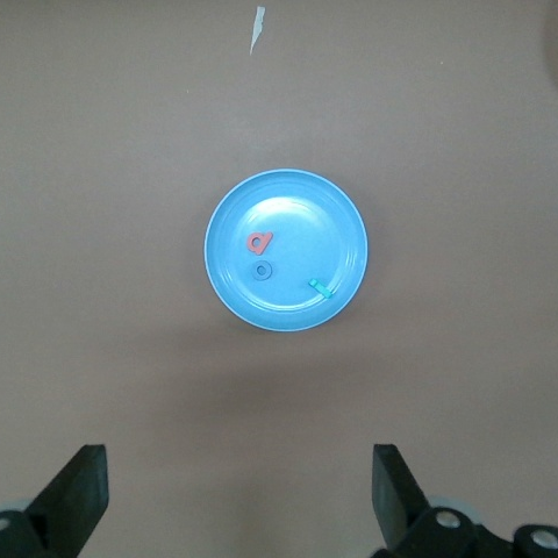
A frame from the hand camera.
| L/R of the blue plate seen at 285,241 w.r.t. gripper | right |
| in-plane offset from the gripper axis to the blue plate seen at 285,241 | right by 29 millimetres / up by 80 millimetres |
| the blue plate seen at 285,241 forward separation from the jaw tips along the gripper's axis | 406 millimetres |
